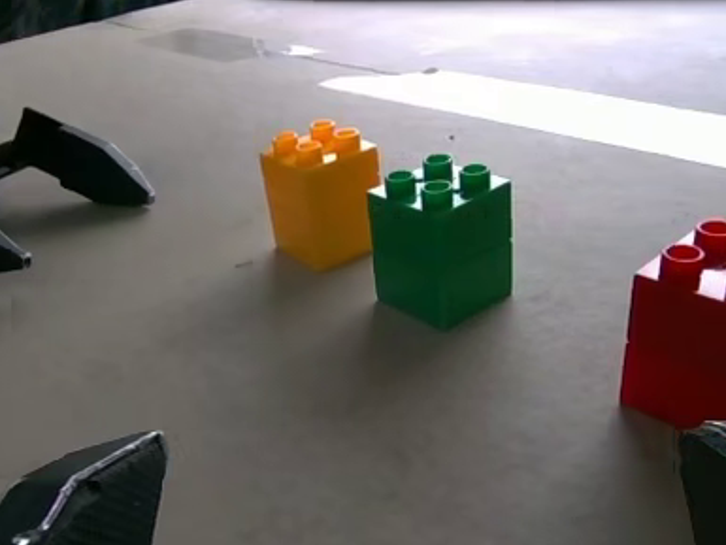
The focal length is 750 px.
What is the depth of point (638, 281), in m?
0.178
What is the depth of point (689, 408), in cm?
18.3
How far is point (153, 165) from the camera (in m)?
0.381
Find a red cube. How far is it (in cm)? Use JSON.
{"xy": [719, 323], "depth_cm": 16.8}
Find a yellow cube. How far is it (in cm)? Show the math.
Location: (321, 195)
Edges: (313, 123), (339, 266)
Span in pixels = √((339 − 313)² + (266 − 123)²) = 145 px
Actual span ≈ 5.3 cm
Distance from the camera = focal length × actual span ÷ span in pixels = 750 × 5.3 ÷ 145 = 27.4 cm
